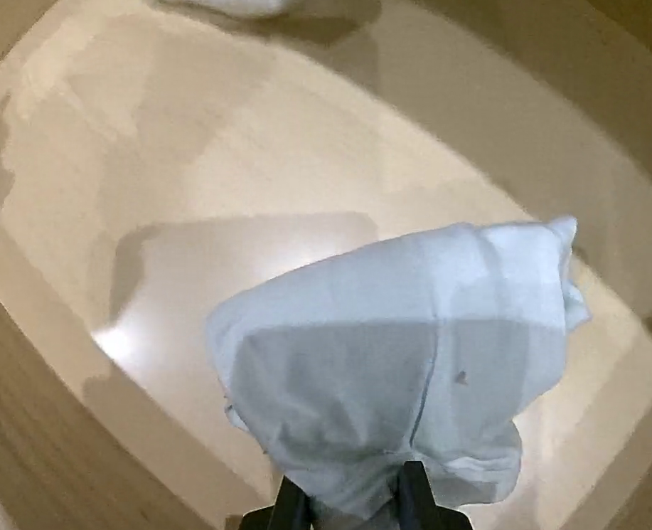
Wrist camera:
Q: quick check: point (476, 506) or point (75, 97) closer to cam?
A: Point (476, 506)
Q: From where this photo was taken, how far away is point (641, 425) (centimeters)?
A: 11cm
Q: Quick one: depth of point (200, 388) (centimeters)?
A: 13cm
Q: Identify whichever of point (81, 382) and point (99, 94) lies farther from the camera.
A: Point (99, 94)
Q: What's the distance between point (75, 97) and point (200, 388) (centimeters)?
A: 13cm
